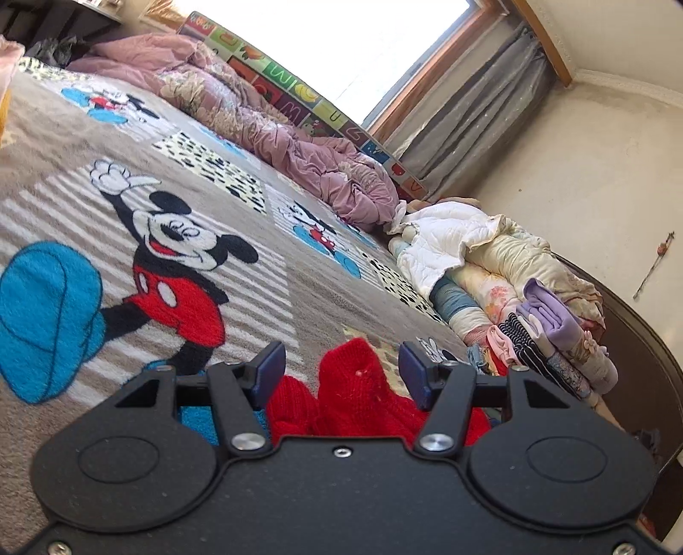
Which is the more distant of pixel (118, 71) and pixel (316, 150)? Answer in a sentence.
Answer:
I think pixel (316, 150).
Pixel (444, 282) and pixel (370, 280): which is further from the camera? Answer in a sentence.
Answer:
Pixel (444, 282) is further away.
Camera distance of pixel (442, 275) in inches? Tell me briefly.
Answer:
About 39.8 in from the camera.
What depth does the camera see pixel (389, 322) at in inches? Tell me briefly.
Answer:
Approximately 22.2 in.
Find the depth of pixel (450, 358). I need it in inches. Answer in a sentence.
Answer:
It's roughly 25.5 in from the lens.
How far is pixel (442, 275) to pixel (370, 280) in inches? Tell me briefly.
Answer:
About 14.6 in.
